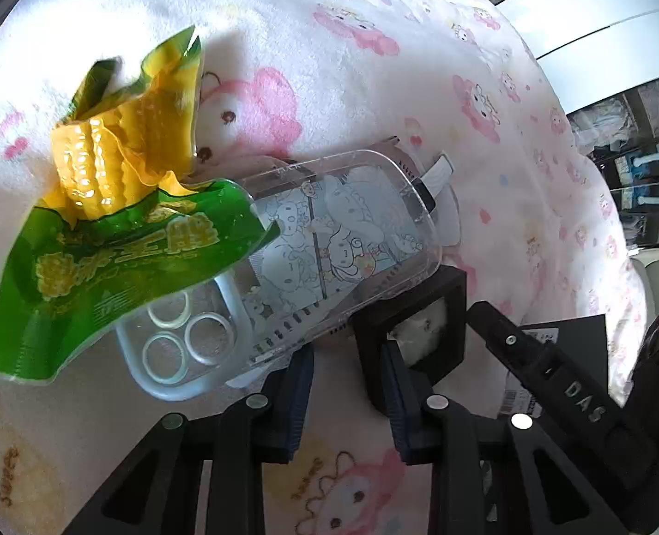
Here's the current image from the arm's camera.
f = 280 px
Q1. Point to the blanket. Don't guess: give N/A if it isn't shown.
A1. (369, 35)

